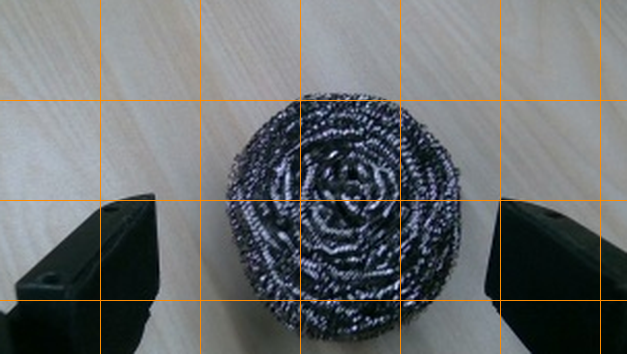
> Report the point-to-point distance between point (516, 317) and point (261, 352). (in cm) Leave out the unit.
7.1
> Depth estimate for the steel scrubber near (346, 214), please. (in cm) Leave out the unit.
10.2
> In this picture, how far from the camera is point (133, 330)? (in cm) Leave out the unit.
8.0
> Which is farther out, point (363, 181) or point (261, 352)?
point (261, 352)
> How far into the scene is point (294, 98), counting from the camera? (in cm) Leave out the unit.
14.9
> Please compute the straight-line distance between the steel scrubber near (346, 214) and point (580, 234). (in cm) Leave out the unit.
4.4
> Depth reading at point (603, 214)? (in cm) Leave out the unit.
14.9
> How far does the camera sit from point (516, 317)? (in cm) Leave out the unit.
9.1
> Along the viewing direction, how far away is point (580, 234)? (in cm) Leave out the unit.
8.2
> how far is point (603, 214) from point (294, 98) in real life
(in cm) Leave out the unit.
10.5
